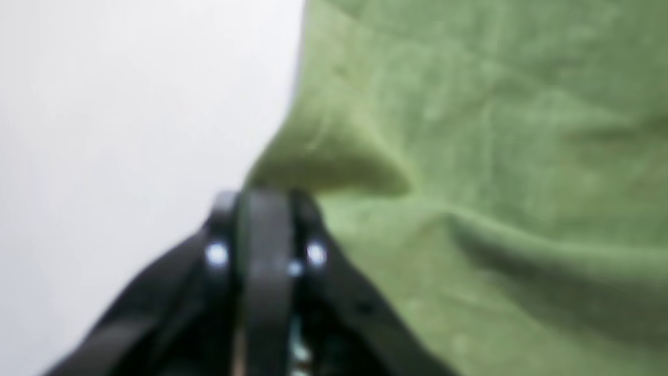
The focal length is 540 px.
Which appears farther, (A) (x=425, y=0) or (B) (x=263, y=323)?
(A) (x=425, y=0)

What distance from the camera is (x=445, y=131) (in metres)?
0.15

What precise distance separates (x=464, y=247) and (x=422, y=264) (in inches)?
0.43

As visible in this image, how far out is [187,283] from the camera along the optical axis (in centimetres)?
8.8

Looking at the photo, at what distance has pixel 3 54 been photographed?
16.1 centimetres

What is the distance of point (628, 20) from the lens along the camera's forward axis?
151 mm

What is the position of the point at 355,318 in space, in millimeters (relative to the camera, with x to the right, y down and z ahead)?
(3, 20, 83)

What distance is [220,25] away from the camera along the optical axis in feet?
0.52

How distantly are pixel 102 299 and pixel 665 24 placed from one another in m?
0.16

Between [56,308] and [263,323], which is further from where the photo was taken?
[56,308]

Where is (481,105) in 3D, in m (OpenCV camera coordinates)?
(0.036, -0.020, 0.149)

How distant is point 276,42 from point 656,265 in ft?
0.36

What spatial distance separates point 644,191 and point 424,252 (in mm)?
53

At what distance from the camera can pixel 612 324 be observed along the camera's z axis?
135 mm

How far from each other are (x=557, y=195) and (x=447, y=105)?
35mm

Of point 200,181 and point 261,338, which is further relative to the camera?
point 200,181

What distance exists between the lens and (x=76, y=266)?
0.15 meters

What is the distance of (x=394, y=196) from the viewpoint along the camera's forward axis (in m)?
0.14

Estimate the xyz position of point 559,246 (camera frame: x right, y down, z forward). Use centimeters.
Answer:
(5.3, 1.5, 13.8)

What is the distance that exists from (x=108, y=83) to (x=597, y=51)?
13.0cm

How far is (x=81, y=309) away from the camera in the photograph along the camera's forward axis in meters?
0.14
